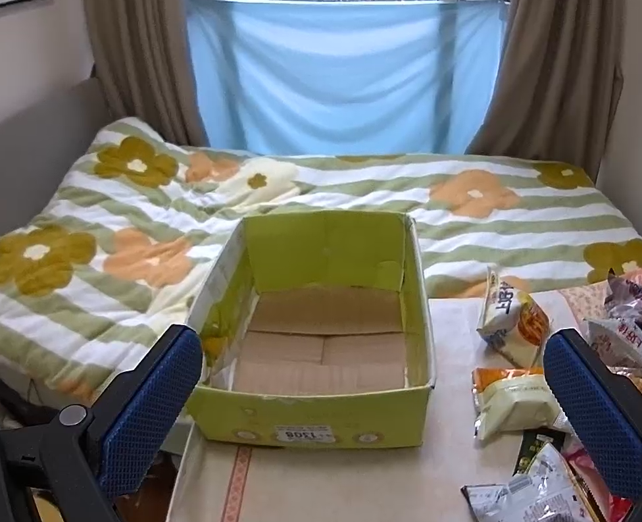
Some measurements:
> If I'm looking through this camera, how far away is the worktop at column 336, row 497 in cm? Number only.
44.2
> What is the distance between the camera and the green cardboard box at column 320, row 332 in cm? Number only.
67.3
> Check: the spot at column 264, row 292 nearer than 200 centimetres to camera? Write 1 for yes and 0 for no.
1
> Is the flowered quilt at column 257, row 201 less than 300 centimetres from the camera? Write 1 for yes and 0 for no.
1
